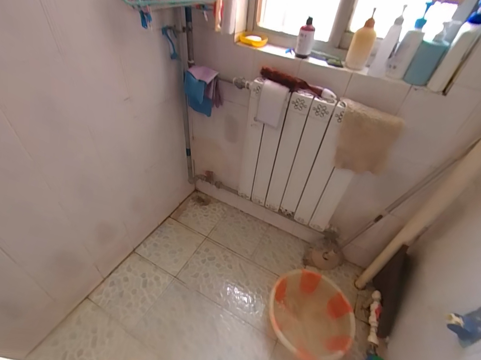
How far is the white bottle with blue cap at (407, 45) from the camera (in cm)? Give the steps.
Edges: (431, 1), (391, 78)
Physical size ≈ 29.4 cm
Apparent size = sqrt((431 - 391)^2 + (78 - 1)^2) = 87 px
Focal length ≈ 250 px
Distance = focal length * physical size / apparent size = 250 * 29.4 / 87 = 84.5 cm
